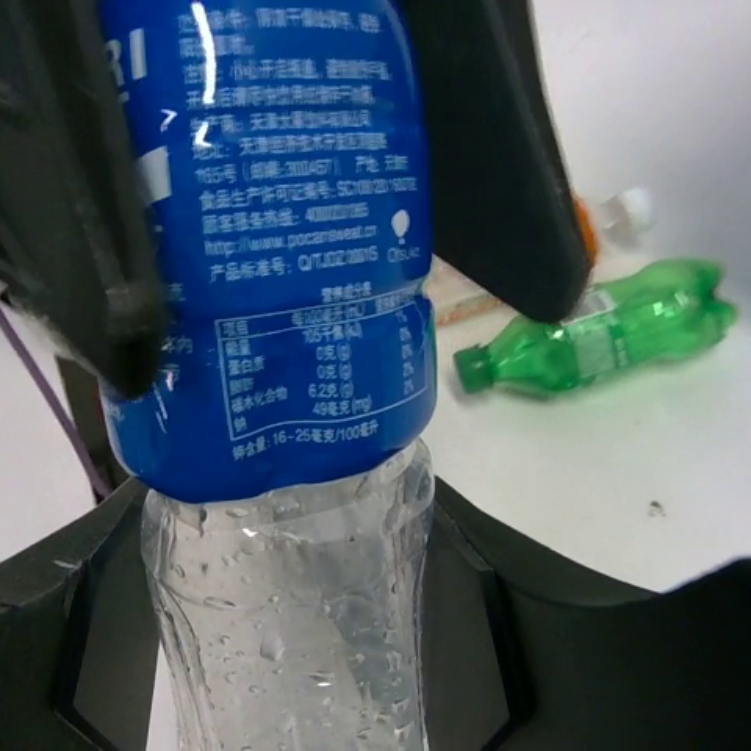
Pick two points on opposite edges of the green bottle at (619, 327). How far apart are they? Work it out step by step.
True size ≈ 15.5 cm
Opposite edges: (460, 383), (717, 294)
Apparent size = √((717 - 460)² + (383 - 294)²) = 272 px
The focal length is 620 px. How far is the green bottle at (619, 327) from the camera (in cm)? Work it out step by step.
Distance from the camera = focal length · true size / apparent size = 620 · 15.5 / 272 = 35.3 cm
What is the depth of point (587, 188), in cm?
48.0
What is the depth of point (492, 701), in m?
0.078
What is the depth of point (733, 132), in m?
0.458
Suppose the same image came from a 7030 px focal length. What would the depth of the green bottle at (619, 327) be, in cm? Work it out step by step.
Distance from the camera = focal length · true size / apparent size = 7030 · 15.5 / 272 = 400.6 cm
